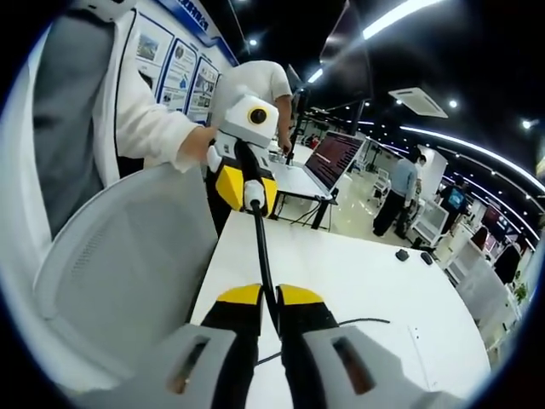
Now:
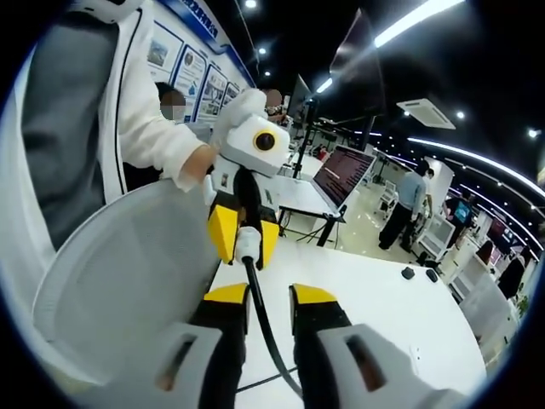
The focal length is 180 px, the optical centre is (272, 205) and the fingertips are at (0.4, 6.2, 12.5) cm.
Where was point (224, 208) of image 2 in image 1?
[230, 167]
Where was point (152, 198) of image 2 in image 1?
[150, 181]
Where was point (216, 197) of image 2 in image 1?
[222, 160]
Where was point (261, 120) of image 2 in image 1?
[254, 99]
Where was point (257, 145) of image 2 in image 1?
[251, 119]
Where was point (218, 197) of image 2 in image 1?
[224, 160]
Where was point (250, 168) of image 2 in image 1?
[246, 140]
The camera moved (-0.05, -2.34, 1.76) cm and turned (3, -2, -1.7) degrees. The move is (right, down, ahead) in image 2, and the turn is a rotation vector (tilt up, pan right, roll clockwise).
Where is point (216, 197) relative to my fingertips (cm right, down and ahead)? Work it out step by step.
Same point in image 1: (222, 160)
Lens distortion: too large to triangulate
Estimated depth ≈ 15.9 cm
Right of the camera ≈ -5.1 cm
Down from the camera ≈ -0.7 cm
Offset = (right, down, depth) - fingertips = (-5.1, -0.7, 15.9) - (0.4, 6.2, 12.5) = (-5.5, -6.9, 3.4) cm
Between the fingers? no
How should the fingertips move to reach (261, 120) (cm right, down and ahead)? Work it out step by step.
Same point in image 1: (254, 99)
Lens distortion: too large to triangulate
Estimated depth ≈ 19.3 cm
Right of the camera ≈ -1.3 cm
Down from the camera ≈ -9.8 cm
Offset = (right, down, depth) - fingertips = (-1.3, -9.8, 19.3) - (0.4, 6.2, 12.5) = (-1.7, -16.0, 6.8) cm
Between the fingers? no
